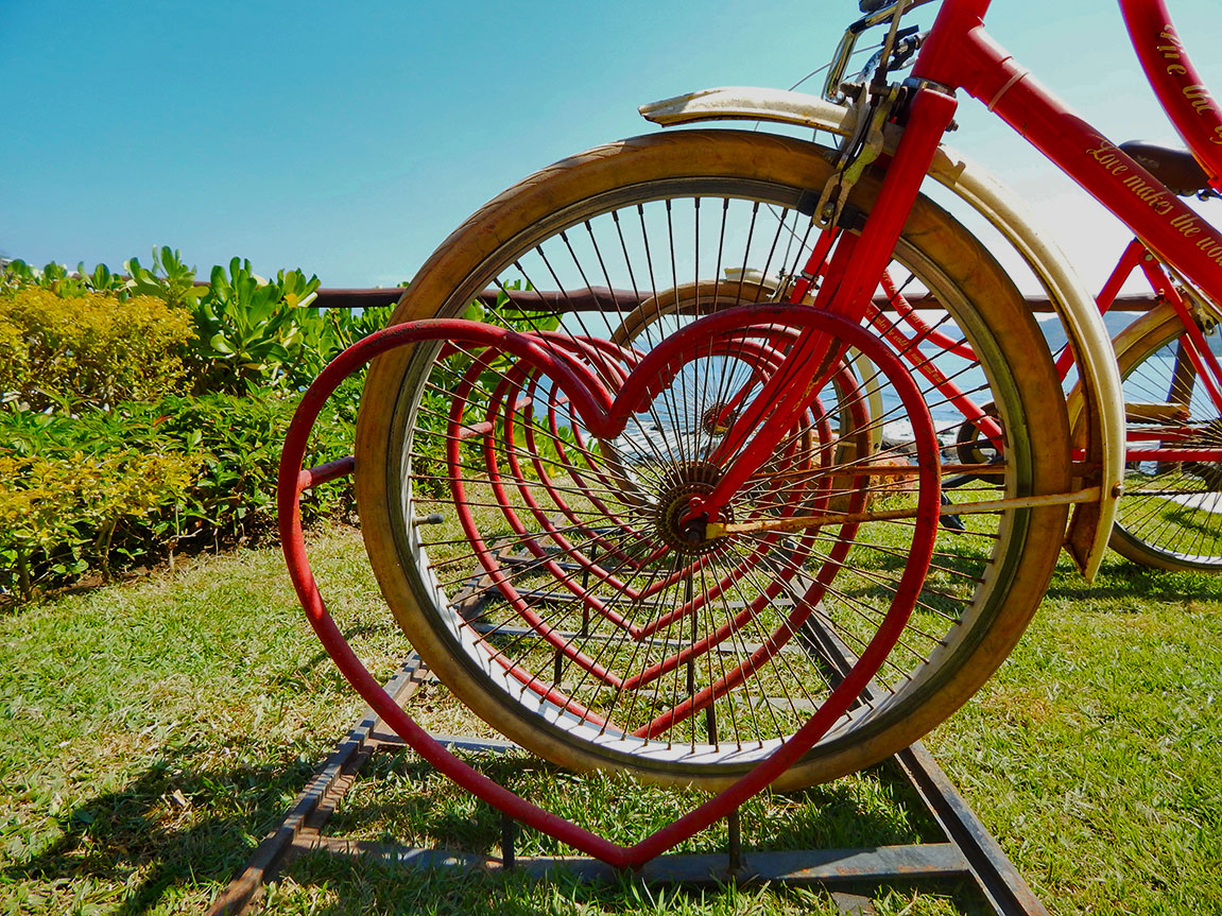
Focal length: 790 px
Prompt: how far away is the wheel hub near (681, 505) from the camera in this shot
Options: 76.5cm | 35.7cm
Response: 76.5cm

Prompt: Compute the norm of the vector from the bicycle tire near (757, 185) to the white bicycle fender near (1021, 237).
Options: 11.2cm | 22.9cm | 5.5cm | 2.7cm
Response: 22.9cm

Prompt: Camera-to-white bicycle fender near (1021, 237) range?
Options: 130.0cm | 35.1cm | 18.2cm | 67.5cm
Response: 67.5cm

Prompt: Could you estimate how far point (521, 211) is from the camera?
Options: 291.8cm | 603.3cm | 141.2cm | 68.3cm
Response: 68.3cm

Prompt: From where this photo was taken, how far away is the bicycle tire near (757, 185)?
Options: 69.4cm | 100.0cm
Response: 69.4cm

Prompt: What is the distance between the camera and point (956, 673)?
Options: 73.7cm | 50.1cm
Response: 73.7cm

